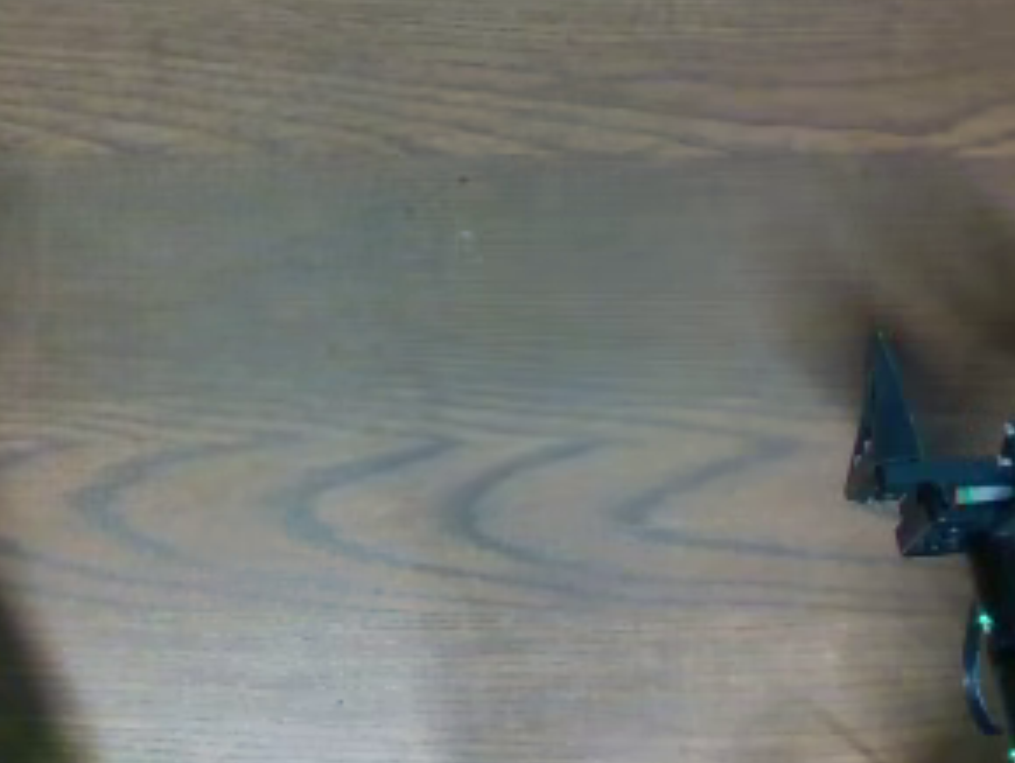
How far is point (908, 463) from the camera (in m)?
0.70
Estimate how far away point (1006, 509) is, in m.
0.69
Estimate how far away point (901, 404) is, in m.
0.72
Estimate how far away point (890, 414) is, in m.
0.72
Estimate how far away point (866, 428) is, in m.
0.76
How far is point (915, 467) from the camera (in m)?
0.70
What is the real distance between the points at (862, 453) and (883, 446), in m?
0.05
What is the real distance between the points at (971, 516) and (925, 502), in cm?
2.0
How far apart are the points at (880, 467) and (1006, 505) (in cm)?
5.5
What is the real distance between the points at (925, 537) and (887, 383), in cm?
7.1
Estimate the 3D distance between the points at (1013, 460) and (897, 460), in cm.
5.0
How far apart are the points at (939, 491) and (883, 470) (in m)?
0.03
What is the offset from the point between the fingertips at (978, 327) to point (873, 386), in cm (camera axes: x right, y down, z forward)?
-5.1, 2.8, -0.4
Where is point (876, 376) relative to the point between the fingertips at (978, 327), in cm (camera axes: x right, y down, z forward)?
-5.3, 2.2, -1.5
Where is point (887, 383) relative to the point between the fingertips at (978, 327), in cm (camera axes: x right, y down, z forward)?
-5.3, 2.4, -3.0
